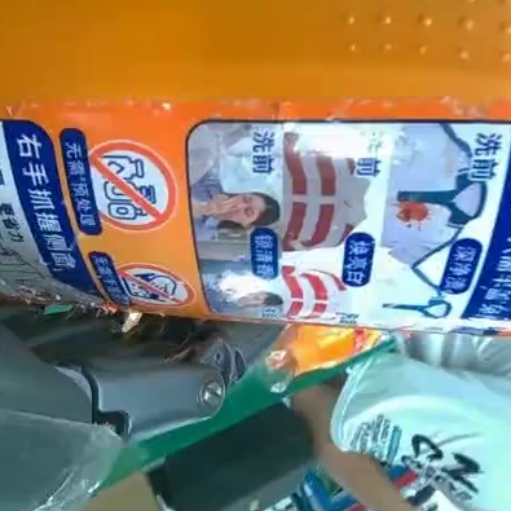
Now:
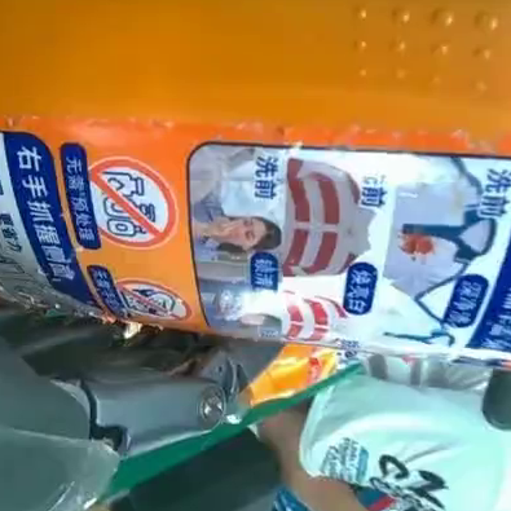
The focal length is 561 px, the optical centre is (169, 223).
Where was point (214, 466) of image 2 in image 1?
[248, 437]
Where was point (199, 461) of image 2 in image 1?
[234, 432]
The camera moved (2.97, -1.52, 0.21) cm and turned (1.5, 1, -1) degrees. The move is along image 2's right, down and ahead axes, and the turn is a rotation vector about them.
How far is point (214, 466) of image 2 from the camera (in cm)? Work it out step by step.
In image 1: (248, 437)
Lens distortion: small
Corrected for the turn = (248, 437) rotated by (-1.5, -1, 1) degrees = (235, 455)
Parallax in x = 235 - 214 = 21 px
Pixels from centre = 235 - 169 = 66 px
Depth = (focal length * move right - pixels from centre * move ahead) / parallax = (561 * 2.97 - 66 * 0.21) / 21 = (1666.17 - 13.86) / 21 = 1652.31 / 21 = 78.7 cm
